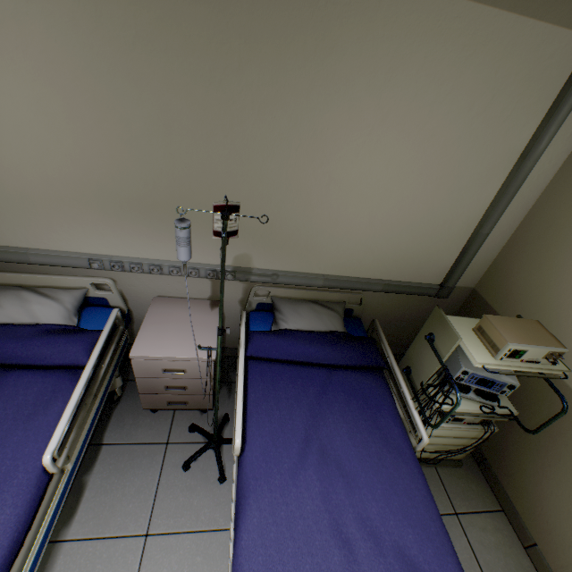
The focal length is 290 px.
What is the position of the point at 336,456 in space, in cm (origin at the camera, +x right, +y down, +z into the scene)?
(27, 91, 153)

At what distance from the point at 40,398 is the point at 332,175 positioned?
6.66ft

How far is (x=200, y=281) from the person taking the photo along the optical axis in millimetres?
2164

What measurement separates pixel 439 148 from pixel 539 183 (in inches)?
32.2

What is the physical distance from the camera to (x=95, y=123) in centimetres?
149

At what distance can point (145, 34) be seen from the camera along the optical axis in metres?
1.30

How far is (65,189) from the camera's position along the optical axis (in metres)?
1.68

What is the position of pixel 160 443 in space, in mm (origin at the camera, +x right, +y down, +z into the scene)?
(-882, 1107, 2008)

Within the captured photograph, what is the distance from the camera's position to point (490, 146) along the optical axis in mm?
1745

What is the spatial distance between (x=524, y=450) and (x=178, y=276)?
2.70 m

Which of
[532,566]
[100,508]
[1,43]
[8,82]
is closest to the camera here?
[1,43]

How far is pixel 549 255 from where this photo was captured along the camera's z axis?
6.20 feet

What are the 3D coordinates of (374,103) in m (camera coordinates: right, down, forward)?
(0.48, -0.99, 1.55)

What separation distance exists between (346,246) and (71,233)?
1.84 meters

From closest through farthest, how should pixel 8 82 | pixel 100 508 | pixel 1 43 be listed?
pixel 1 43
pixel 8 82
pixel 100 508

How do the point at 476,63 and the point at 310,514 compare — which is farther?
the point at 476,63

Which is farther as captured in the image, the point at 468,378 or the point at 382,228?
the point at 382,228

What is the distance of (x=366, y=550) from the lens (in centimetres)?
125

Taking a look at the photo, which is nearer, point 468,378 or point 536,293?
point 468,378

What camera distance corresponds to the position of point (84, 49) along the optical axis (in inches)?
51.7

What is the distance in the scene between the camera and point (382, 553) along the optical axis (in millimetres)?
1247

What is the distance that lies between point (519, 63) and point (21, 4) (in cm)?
236

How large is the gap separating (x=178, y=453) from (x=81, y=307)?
1.22 m
